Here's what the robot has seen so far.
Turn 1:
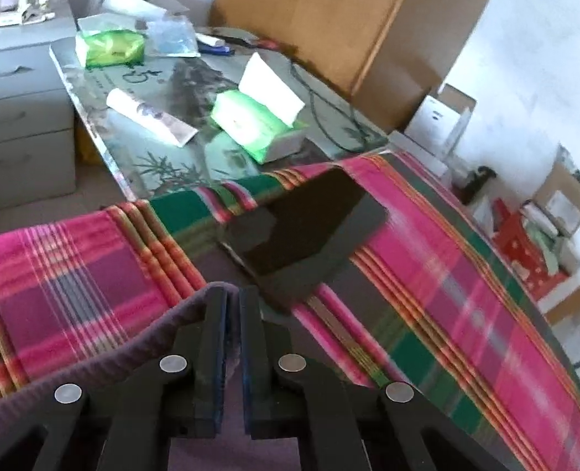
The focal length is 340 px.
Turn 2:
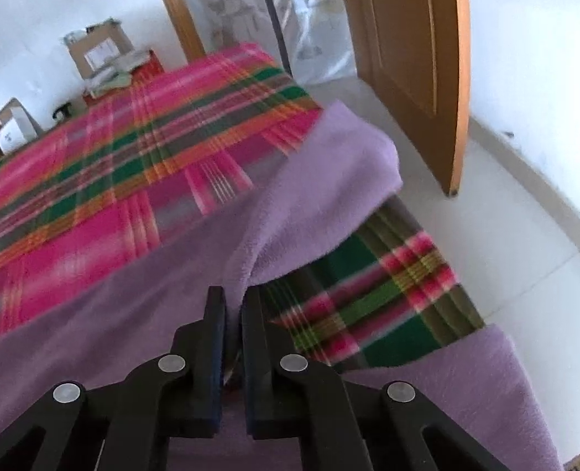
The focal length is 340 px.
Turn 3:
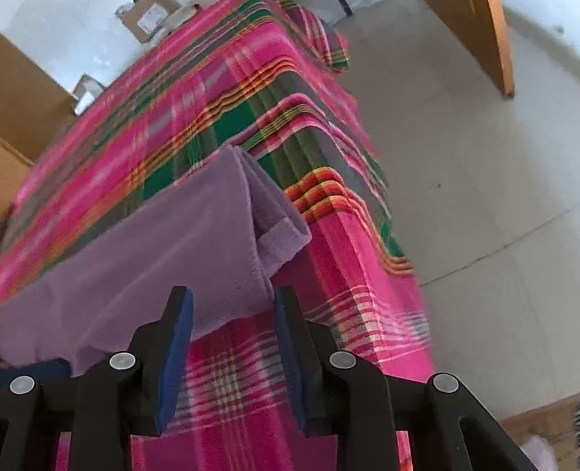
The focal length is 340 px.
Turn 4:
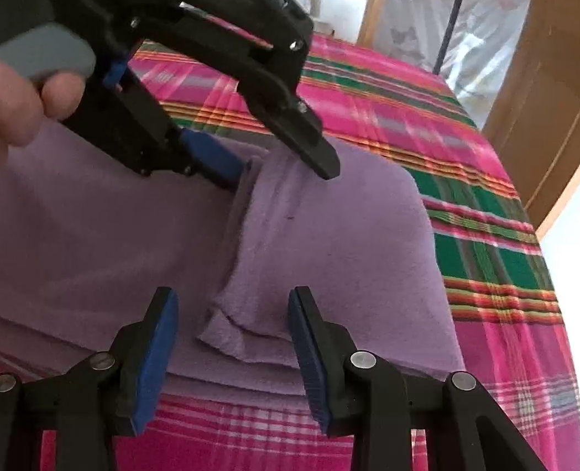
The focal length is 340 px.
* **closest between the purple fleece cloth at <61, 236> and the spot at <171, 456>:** the spot at <171, 456>
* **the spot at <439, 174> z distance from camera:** 0.285 m
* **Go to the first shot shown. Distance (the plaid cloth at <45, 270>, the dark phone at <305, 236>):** 0.190 m
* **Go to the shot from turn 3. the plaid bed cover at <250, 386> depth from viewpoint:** 0.140 m
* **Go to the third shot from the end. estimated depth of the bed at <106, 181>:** 0.307 m
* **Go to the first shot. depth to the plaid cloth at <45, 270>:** 0.175 m
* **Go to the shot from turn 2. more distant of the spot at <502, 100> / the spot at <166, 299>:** the spot at <502, 100>
